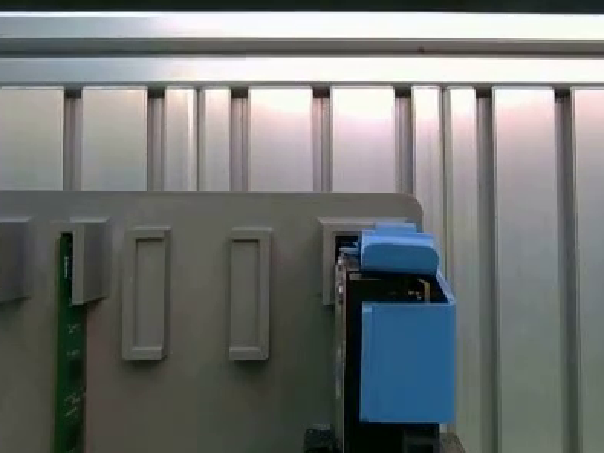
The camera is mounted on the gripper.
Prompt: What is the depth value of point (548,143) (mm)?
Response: approximately 292 millimeters

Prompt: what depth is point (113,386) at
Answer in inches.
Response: approximately 11.3 inches

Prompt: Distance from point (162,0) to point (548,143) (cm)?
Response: approximately 97.6 centimeters

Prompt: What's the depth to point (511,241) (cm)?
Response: approximately 29.3 centimeters

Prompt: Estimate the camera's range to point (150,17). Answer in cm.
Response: approximately 29.3 centimeters

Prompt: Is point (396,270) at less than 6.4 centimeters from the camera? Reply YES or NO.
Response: NO

